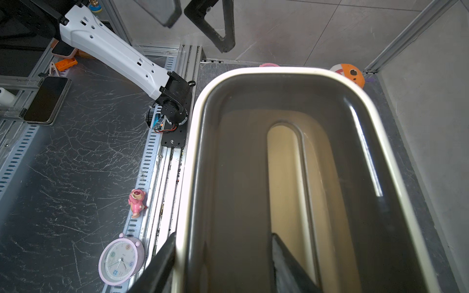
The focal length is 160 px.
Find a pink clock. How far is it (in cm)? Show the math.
Location: (122, 255)
Edges: (107, 245), (133, 274)
Apparent span = √((133 − 107)² + (274 − 245)²) = 39 px
Physical span ≈ 8.8 cm
Depth = focal length × physical span / apparent span = 160 × 8.8 / 39 = 36.1 cm
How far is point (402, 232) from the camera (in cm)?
8.3
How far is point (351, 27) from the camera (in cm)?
56.3
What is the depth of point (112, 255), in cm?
37.7
